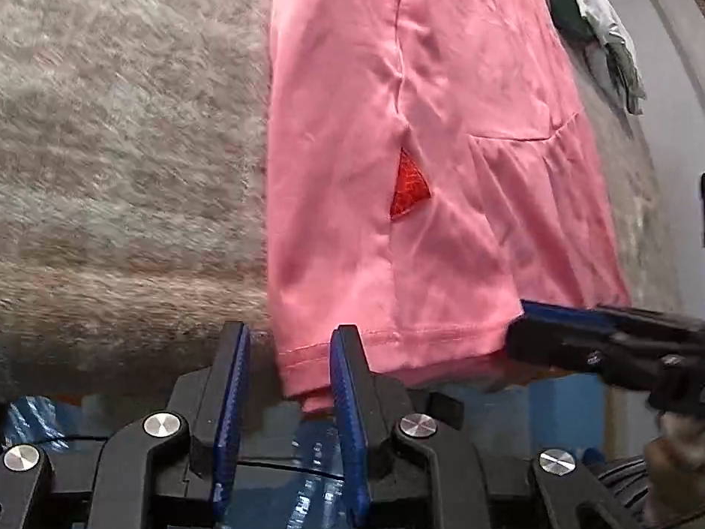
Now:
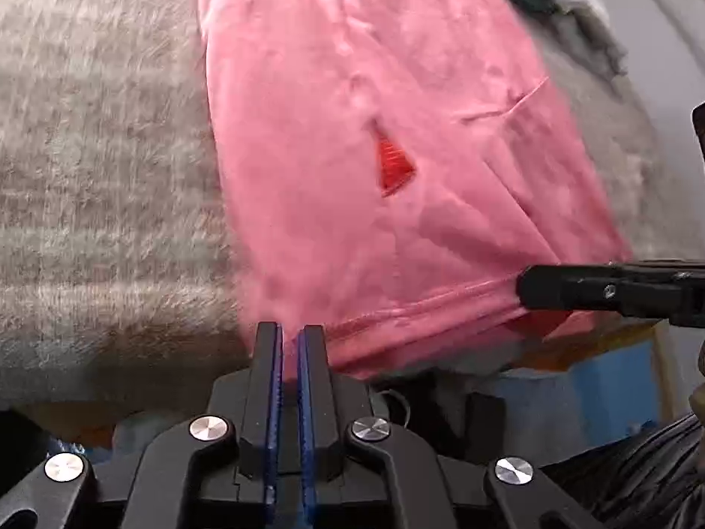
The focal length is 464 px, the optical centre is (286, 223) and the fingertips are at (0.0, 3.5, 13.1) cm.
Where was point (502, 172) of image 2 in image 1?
[540, 199]
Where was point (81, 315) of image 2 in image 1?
[134, 312]
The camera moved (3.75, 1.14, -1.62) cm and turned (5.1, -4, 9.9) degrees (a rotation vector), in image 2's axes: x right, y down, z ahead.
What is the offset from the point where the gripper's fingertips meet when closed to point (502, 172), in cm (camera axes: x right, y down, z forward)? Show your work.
Match in image 1: (540, 199)
Lens distortion: too large to triangulate
Depth by eye ≈ 24.5 cm
Right of the camera ≈ 12.4 cm
Down from the camera ≈ -3.0 cm
Offset = (right, down, depth) - fingertips = (12.4, -3.0, 24.5) - (0.0, 3.5, 13.1) = (12.4, -6.5, 11.4) cm
Between the fingers? no
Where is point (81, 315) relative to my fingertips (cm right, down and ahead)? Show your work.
Match in image 1: (134, 312)
Lens distortion: too large to triangulate
Depth by eye ≈ 13.5 cm
Right of the camera ≈ -6.5 cm
Down from the camera ≈ 2.9 cm
Offset = (right, down, depth) - fingertips = (-6.5, 2.9, 13.5) - (0.0, 3.5, 13.1) = (-6.5, -0.6, 0.4) cm
Between the fingers? no
